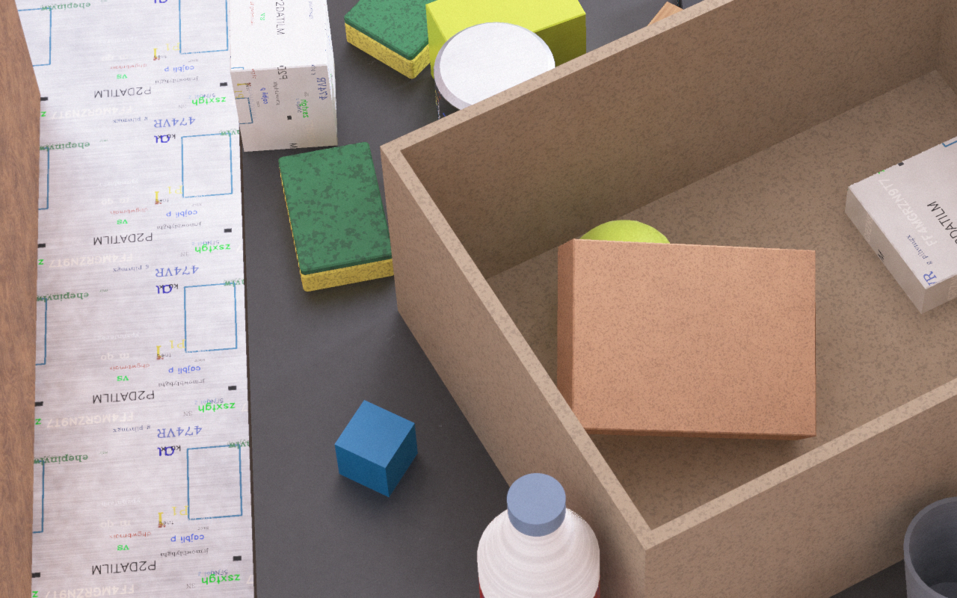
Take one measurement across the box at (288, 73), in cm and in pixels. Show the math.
Physical size ≈ 6.5 cm
Endpoints: (231, 76), (334, 72)
Size in pixels = sqrt((334 - 231)^2 + (76 - 72)^2) = 103 px
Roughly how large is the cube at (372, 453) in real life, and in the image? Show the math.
Physical size ≈ 4.7 cm
Endpoints: (359, 482), (393, 413)
Size in pixels = sqrt((393 - 359)^2 + (482 - 413)^2) = 77 px
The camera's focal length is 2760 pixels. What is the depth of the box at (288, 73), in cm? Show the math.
Depth = focal length * physical size / size in pixels = 2760 * 6.5 / 103 = 174.2 cm
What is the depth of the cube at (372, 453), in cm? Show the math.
Depth = focal length * physical size / size in pixels = 2760 * 4.7 / 77 = 168.5 cm
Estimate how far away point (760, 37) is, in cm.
166.6
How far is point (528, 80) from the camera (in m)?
1.594
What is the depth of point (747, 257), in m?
1.616
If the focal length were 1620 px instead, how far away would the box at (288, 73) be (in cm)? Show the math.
Depth = focal length * physical size / size in pixels = 1620 * 6.5 / 103 = 102.2 cm
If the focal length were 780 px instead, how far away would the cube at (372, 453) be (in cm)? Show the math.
Depth = focal length * physical size / size in pixels = 780 * 4.7 / 77 = 47.6 cm
